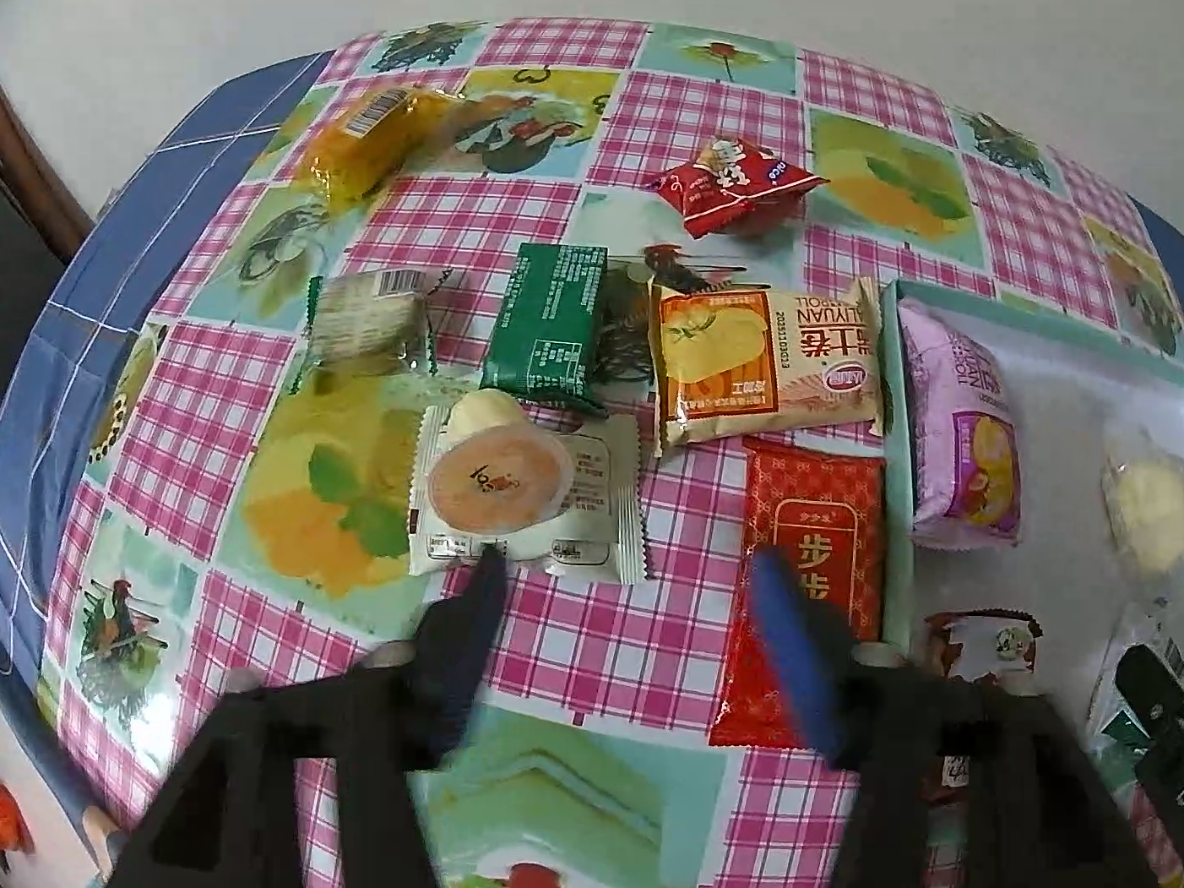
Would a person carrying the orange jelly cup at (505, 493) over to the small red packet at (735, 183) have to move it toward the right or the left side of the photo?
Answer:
Right.
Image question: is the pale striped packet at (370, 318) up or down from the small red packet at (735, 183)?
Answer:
Down.
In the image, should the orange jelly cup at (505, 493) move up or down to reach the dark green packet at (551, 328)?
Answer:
Up.
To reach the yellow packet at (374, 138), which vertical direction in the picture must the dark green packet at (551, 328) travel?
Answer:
Up.
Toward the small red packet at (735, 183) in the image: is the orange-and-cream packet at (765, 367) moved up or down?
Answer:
Up.
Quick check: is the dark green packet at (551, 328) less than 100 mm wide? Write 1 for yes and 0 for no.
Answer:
1
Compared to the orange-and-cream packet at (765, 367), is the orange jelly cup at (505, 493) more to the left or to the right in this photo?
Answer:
Left.
